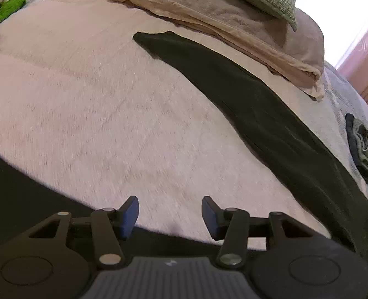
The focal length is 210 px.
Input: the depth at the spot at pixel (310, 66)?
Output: 49.8 cm, roughly.
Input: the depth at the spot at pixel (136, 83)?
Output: 33.4 cm, roughly.
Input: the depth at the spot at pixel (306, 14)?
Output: 55.0 cm, roughly.
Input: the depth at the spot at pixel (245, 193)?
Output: 27.9 cm, roughly.
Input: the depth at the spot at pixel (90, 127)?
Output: 25.8 cm, roughly.
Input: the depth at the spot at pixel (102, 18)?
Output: 43.3 cm, roughly.
